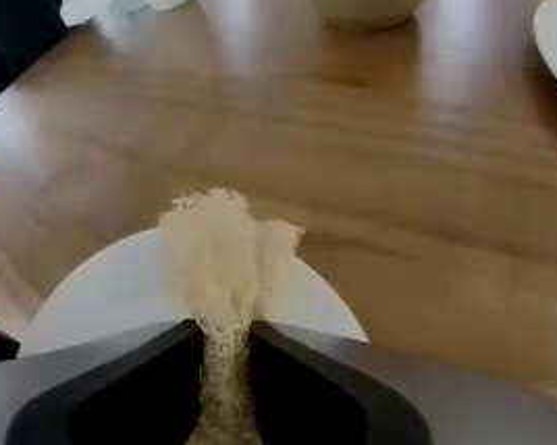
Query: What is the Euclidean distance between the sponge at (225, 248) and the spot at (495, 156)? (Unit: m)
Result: That's roughly 0.132m.
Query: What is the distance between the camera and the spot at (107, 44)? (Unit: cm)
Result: Looks like 29.9cm.
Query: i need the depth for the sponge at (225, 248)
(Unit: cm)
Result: About 11.2cm.
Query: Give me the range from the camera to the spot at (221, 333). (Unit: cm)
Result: About 10.4cm from the camera.
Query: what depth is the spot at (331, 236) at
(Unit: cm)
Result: The depth is 13.7cm.
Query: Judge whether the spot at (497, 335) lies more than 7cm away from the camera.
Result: Yes.
